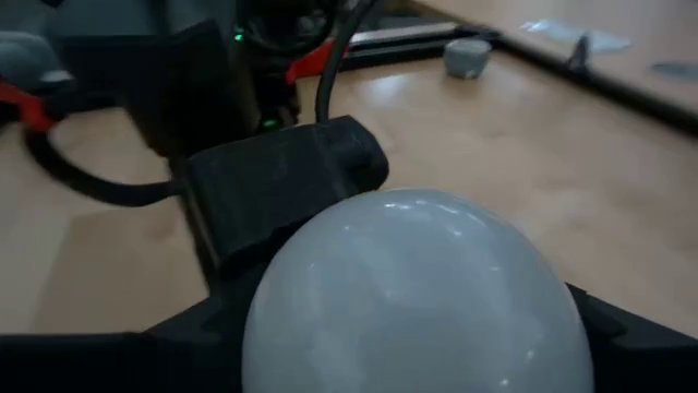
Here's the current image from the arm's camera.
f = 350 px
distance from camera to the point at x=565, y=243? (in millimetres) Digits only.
264

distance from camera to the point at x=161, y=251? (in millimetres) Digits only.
266

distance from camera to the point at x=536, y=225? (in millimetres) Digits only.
280

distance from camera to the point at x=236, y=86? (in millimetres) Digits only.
144

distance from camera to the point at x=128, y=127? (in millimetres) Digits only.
419

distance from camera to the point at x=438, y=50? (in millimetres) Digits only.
586

